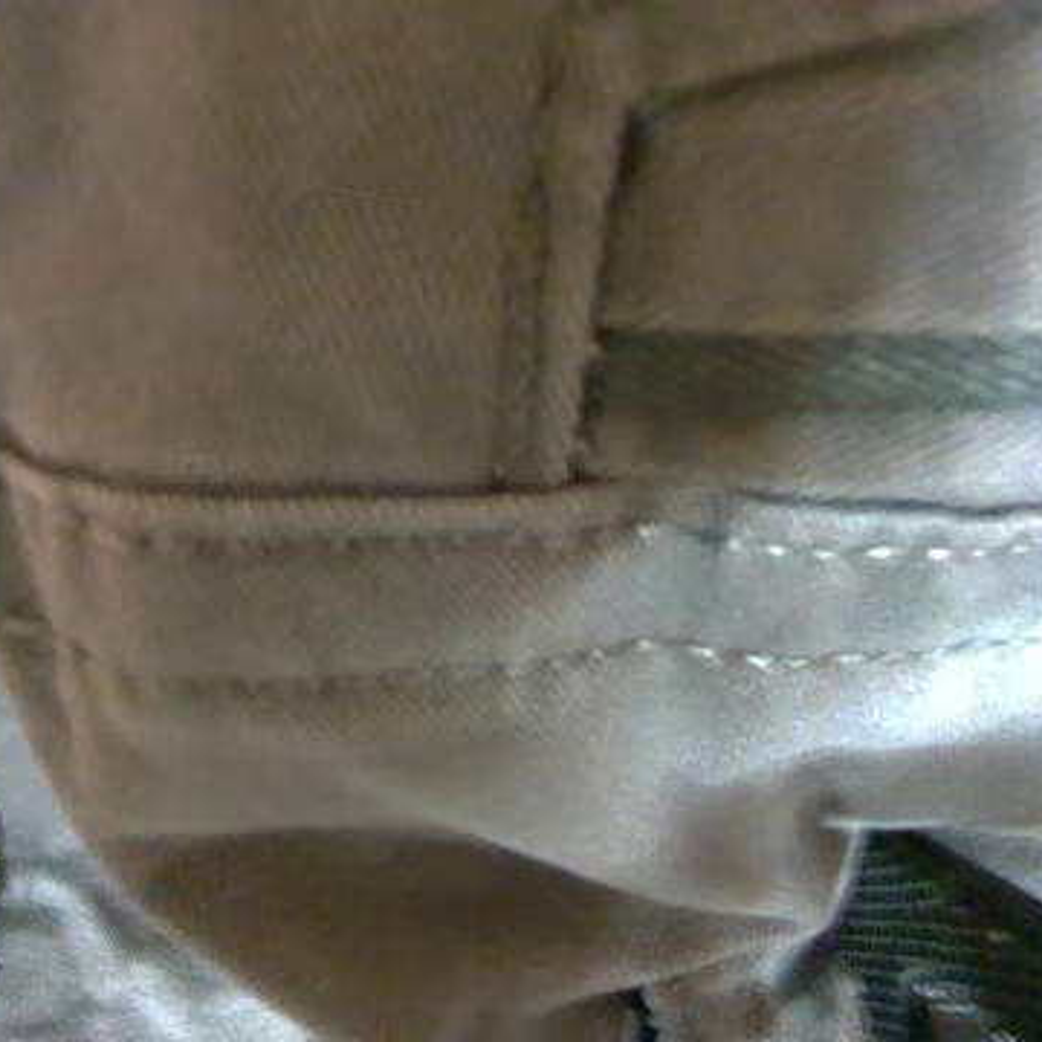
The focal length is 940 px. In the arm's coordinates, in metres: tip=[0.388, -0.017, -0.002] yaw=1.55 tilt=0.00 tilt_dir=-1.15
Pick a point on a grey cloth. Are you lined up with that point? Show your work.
Grey cloth: at (438, 696)
Going straight down, the gripper lands at: (417, 856)
Offset right in the image: about 0.001 m
Offset up in the image: about 0.028 m
Image right, in the arm's axes = (cos(yaw), sin(yaw)) = (cos(1.55), sin(1.55)) = (0.021, 1.000)
Image up, in the arm's axes = (-sin(yaw), cos(yaw)) = (-1.000, 0.021)
Move = offset right * image right + offset up * image up = 0.001 * (0.021, 1.000) + 0.028 * (-1.000, 0.021) = (-0.028, 0.002) m
Target = tip + move = (0.388, -0.017) + (-0.028, 0.002) = (0.360, -0.015) m
Distance to move = sqrt((-0.028)^2 + 0.002^2) = 0.028 m
Lined up (within 0.02 m)? 0.028 >= 0.02, so no
